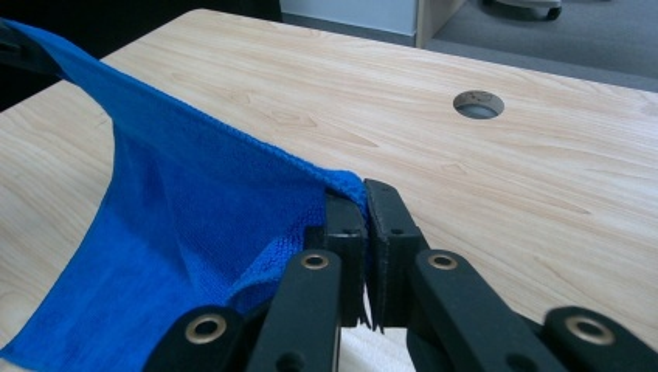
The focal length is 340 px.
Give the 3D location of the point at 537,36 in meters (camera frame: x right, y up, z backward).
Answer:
(0.928, 0.665, -1.474)

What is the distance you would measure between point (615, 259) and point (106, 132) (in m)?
0.503

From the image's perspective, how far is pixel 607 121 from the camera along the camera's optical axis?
0.309 m

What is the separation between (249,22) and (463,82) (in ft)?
1.209

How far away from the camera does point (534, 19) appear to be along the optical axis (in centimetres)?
157.1

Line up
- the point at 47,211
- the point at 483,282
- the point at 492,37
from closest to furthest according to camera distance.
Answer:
the point at 483,282, the point at 47,211, the point at 492,37

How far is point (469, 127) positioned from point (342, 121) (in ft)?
0.416

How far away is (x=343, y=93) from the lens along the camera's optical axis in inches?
15.33

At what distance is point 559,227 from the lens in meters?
0.246

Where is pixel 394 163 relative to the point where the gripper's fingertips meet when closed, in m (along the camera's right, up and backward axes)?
(0.053, 0.030, -0.195)

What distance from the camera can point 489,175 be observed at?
285mm

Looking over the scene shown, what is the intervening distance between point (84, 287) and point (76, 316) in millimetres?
24

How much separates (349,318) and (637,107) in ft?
1.266

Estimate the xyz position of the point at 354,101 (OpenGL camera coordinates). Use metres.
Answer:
(0.030, 0.096, -0.378)

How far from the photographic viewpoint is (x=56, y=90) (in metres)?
0.483

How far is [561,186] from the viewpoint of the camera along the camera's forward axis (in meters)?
0.269

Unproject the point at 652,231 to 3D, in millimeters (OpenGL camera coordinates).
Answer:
(228, -32, -235)

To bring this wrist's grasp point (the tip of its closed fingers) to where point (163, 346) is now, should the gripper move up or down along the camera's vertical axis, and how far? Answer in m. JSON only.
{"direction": "down", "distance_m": 0.017}

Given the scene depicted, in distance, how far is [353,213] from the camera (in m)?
0.092

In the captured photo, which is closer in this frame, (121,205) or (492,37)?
(121,205)

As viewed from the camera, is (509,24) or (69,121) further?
(509,24)

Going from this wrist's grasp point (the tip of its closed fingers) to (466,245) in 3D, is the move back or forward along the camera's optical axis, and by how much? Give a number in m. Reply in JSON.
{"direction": "forward", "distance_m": 0.134}

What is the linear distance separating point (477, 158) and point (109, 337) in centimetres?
31.9

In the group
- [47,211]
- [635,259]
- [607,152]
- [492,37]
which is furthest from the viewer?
[492,37]

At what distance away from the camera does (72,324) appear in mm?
238

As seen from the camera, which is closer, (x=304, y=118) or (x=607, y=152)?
(x=607, y=152)

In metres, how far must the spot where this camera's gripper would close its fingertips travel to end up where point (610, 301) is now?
0.204
